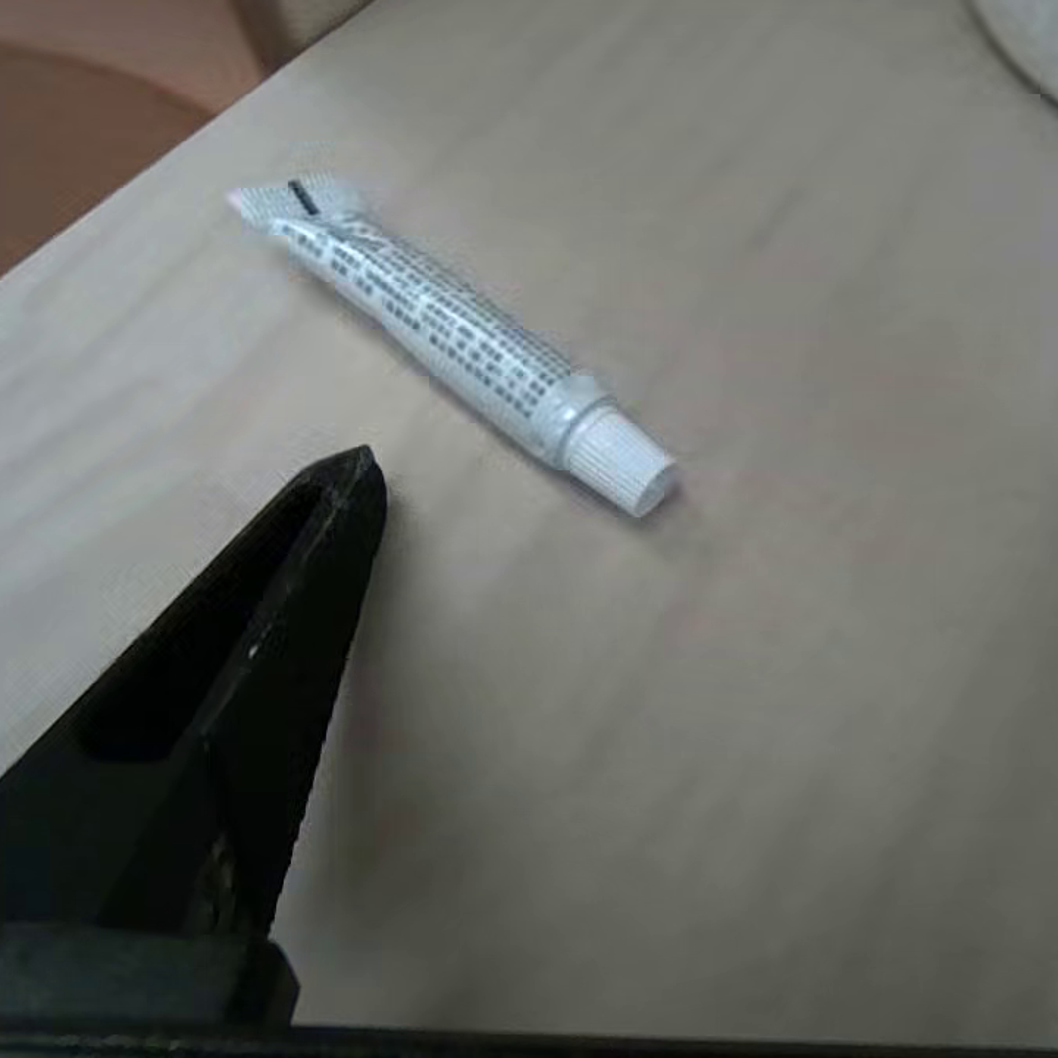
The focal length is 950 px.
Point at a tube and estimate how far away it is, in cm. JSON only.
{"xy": [537, 398], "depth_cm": 13.8}
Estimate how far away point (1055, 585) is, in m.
0.14
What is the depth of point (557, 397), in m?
0.14
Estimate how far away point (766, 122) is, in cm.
17.2
